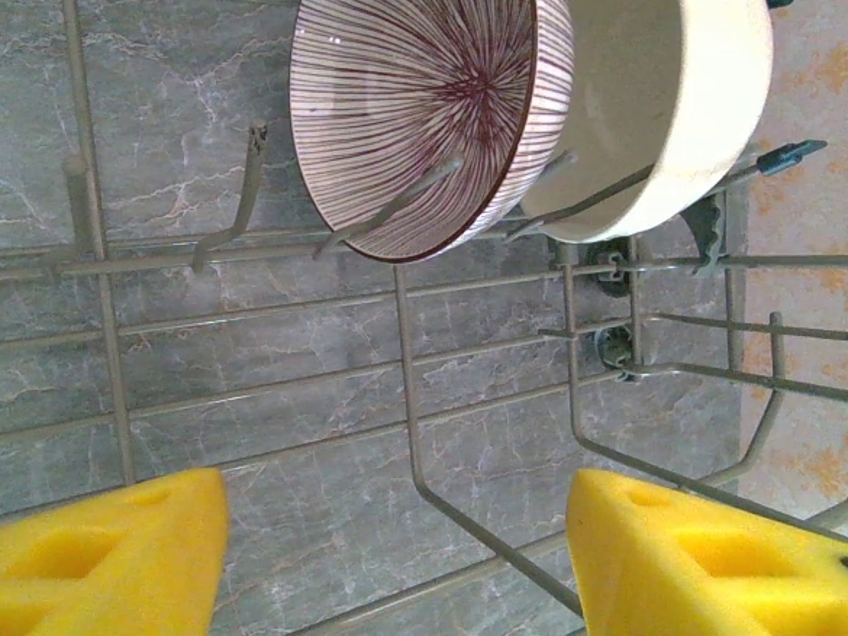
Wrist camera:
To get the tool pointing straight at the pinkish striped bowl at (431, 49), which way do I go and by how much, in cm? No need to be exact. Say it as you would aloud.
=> Right one centimetre; up six centimetres
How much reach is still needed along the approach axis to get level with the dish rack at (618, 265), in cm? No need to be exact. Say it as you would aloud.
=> Twenty centimetres
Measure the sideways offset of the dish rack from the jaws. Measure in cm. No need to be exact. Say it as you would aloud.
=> Right eleven centimetres
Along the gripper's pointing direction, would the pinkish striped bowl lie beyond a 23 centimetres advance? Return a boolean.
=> False
